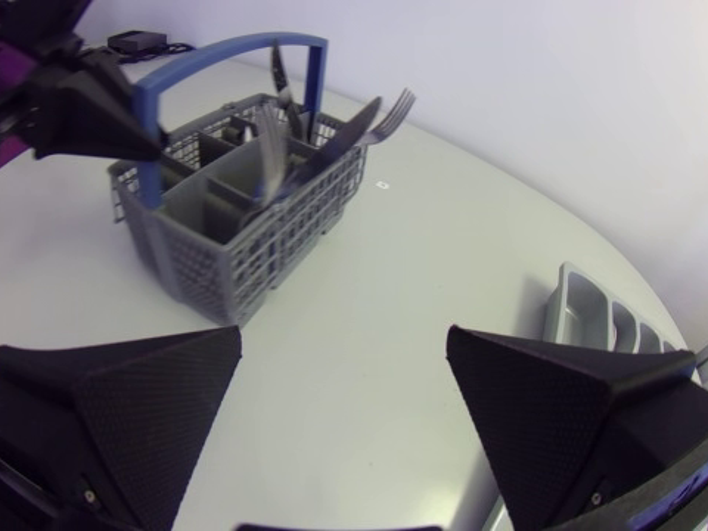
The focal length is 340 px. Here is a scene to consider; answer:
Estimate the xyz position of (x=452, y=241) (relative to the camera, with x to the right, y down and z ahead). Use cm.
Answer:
(13.2, -3.2, 43.8)

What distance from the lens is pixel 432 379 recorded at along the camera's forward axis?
11.78 inches

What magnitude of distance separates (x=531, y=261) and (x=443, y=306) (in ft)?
0.640

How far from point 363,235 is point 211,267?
0.718 ft

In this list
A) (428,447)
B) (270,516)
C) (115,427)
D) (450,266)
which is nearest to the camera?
(115,427)

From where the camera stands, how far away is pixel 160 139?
0.177 m

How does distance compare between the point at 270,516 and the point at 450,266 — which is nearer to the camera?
the point at 270,516

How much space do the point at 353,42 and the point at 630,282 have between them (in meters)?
0.769

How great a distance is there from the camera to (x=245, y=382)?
0.851 feet

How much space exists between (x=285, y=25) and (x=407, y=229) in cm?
61.9

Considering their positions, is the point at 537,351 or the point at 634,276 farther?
the point at 634,276

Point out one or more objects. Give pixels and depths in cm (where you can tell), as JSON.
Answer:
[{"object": "organizer", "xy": [598, 319], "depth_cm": 34.7}, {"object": "basket", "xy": [236, 221]}]

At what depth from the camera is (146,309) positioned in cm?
27.6

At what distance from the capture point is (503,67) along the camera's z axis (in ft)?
1.683

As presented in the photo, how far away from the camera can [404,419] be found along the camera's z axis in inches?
10.55

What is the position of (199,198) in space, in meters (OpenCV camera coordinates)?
(-0.131, -0.056, 0.260)

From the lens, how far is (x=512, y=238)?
47.9cm

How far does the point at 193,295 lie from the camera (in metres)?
0.267
